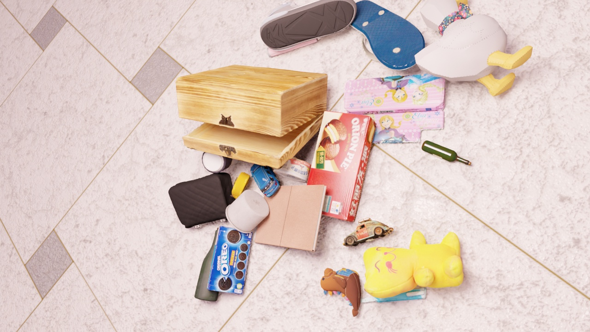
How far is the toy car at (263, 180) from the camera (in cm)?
103.5
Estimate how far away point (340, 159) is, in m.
0.927
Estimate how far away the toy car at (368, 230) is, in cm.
90.8
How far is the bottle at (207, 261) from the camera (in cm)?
103.1
